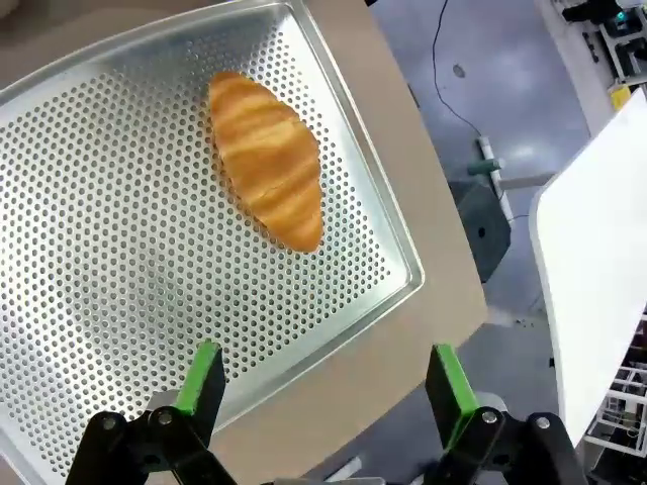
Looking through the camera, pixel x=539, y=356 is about 218.1 cm away.
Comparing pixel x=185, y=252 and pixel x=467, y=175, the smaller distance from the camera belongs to pixel x=185, y=252.
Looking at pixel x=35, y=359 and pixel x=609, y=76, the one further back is pixel x=609, y=76.
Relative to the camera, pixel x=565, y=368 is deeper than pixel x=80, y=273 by 36.1 cm.
